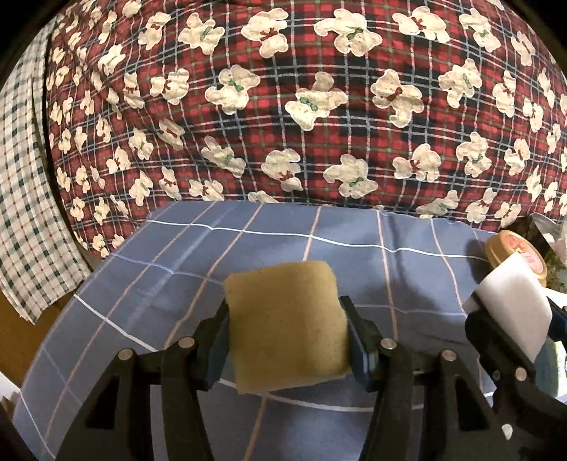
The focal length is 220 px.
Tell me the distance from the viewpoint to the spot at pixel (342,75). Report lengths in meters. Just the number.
0.192
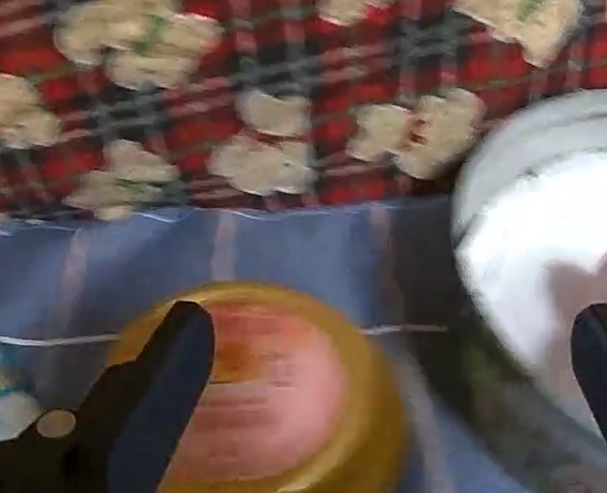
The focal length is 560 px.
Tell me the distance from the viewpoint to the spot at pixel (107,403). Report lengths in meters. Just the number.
0.086
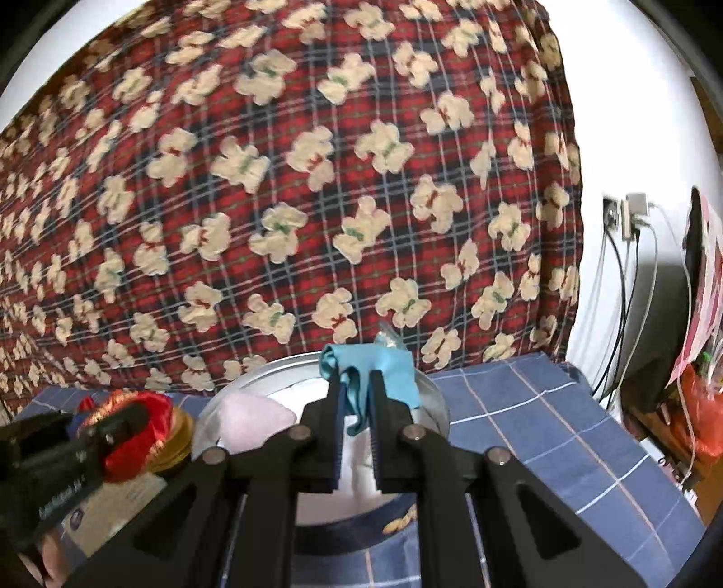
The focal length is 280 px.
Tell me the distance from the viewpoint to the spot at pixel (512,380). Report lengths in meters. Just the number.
0.369
